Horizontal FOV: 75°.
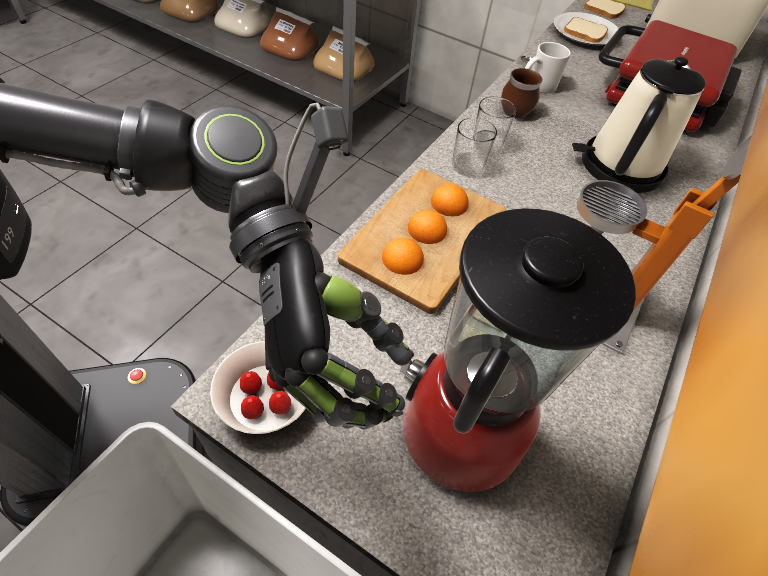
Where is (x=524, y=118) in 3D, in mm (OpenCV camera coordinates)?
(339, -409, 1202)

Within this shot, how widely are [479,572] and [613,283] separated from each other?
404mm

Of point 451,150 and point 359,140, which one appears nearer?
point 451,150

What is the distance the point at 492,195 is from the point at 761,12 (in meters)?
1.016

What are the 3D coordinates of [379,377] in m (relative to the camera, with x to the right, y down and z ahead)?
(-0.007, 0.135, 0.751)

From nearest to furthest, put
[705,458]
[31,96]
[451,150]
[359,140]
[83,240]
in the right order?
[705,458]
[31,96]
[451,150]
[83,240]
[359,140]

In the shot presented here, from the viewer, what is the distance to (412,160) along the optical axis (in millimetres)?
2369

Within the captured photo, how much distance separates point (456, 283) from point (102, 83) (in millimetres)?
2526

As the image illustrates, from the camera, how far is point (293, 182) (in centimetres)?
221.1

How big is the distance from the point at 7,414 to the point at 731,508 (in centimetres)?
119.4

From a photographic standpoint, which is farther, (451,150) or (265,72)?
(265,72)

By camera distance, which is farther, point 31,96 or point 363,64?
point 363,64

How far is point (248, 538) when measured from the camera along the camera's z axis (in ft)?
2.614

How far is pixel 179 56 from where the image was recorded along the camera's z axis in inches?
108.86

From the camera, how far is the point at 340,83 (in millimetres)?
2280

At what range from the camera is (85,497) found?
613 mm

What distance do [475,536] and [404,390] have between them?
0.214 m

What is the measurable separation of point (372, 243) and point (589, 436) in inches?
18.29

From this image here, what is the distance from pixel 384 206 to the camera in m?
0.949

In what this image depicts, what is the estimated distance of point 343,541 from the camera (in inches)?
25.60

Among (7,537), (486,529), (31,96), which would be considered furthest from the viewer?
(7,537)

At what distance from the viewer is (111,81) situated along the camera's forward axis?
2571mm

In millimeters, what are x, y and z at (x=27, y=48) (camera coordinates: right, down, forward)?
(-1930, -1296, 2696)
